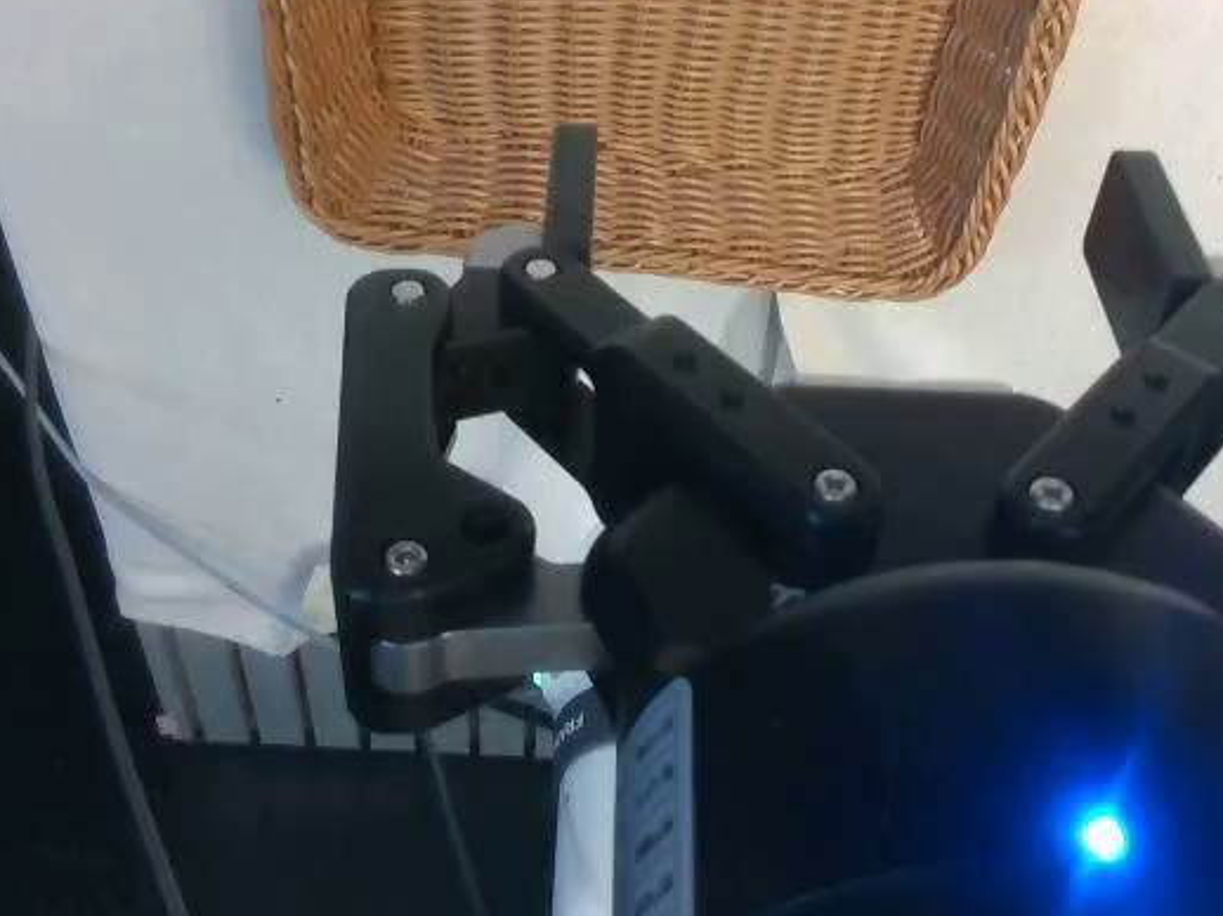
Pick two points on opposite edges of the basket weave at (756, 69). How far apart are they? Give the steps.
Actual span ≈ 29.5 cm
Endpoints: (265, 19), (1045, 99)
Span in the image = √((1045 - 265)² + (99 - 19)²) = 784 px
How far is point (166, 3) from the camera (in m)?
0.605
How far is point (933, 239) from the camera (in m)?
0.627
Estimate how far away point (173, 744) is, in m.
1.056
